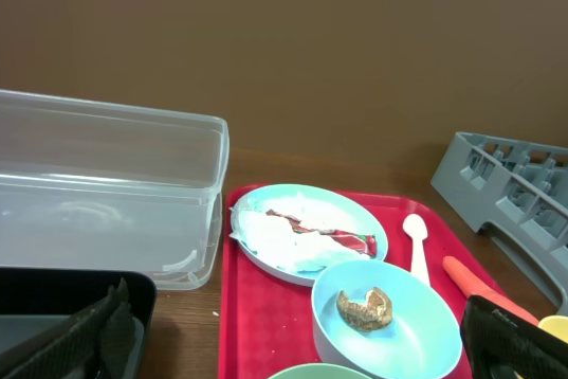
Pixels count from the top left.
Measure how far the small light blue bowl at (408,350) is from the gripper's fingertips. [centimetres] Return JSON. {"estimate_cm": 24.6}
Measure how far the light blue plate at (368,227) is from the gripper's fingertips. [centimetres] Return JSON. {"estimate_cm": 35.3}
